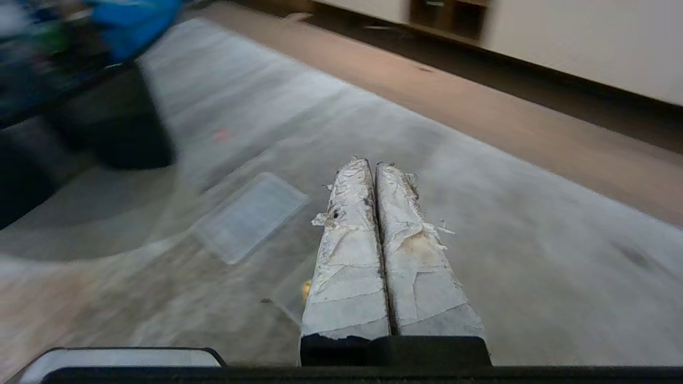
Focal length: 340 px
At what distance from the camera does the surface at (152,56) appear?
Approximately 1679 mm.

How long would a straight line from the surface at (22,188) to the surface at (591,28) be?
Approximately 1738 mm.

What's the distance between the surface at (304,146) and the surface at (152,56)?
Approximately 1100 mm.

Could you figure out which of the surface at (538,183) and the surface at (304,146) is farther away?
The surface at (304,146).

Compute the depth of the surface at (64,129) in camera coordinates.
Approximately 1143 mm.

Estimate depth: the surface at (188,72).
Approximately 1539 mm.

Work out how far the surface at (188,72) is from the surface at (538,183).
Approximately 1464 mm.

